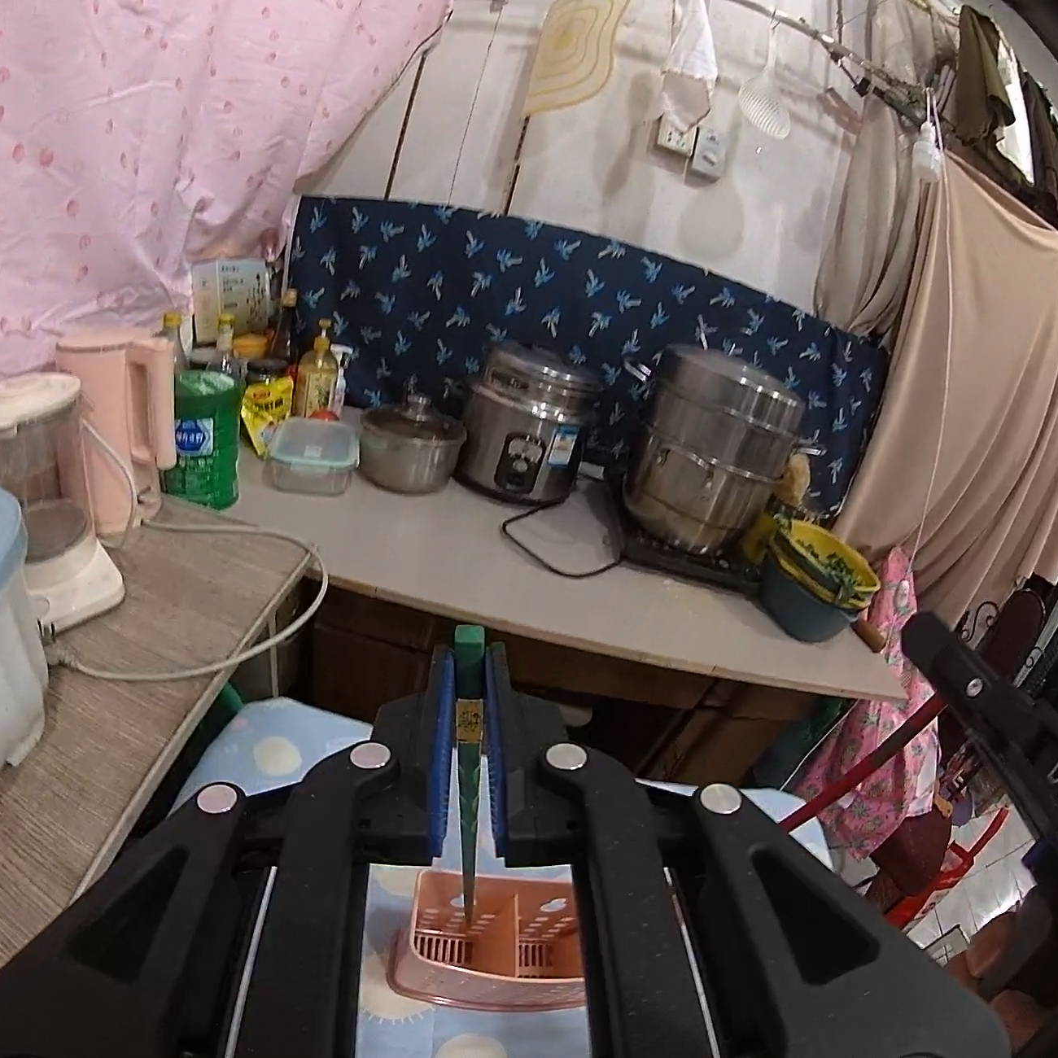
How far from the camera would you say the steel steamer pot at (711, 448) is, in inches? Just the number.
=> 28.0
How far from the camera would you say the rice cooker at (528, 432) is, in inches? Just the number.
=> 32.6
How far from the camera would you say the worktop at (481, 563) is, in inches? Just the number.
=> 28.4
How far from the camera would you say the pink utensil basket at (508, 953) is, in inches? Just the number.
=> 8.6
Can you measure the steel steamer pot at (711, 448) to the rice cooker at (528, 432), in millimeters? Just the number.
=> 304
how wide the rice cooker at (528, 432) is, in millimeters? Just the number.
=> 215
